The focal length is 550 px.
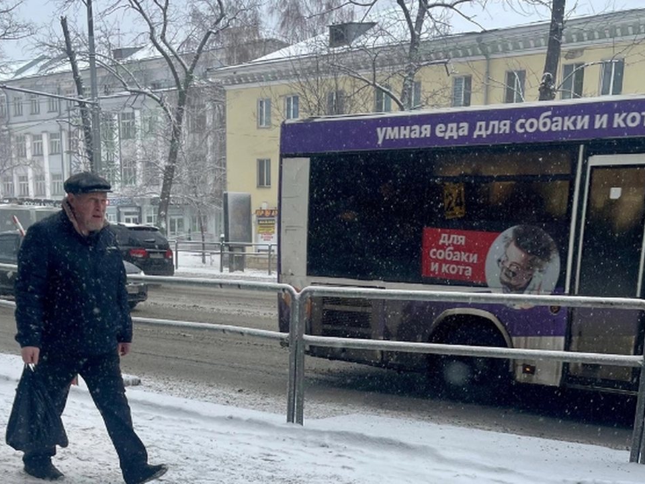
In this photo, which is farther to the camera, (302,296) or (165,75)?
(165,75)

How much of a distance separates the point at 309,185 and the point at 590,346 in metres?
3.32

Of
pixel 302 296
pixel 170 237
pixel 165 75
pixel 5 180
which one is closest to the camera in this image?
pixel 302 296

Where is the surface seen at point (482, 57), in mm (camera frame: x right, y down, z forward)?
(7125, -8213, 24854)

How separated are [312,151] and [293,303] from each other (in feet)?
8.55

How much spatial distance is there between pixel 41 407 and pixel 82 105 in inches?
798

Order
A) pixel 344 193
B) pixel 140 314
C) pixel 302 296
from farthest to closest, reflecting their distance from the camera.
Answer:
1. pixel 140 314
2. pixel 344 193
3. pixel 302 296

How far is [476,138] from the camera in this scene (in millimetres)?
5635

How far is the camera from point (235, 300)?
12.5 meters

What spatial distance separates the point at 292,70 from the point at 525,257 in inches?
858

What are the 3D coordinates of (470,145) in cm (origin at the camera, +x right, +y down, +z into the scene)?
(151, -98, 568)

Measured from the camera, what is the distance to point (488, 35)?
24.3 meters

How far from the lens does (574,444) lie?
415cm

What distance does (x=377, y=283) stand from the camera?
6063 millimetres

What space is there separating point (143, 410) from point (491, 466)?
2694mm

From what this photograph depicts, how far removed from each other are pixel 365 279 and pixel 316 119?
193 cm

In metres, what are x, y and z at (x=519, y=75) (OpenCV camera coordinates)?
(8.58, -7.27, 24.47)

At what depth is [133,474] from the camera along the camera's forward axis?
10.2 ft

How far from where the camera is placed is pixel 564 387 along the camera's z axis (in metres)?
5.42

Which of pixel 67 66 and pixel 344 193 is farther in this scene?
pixel 67 66

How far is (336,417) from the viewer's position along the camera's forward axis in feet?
15.0

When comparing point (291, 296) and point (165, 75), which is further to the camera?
point (165, 75)

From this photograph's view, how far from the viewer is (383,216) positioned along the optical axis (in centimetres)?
606
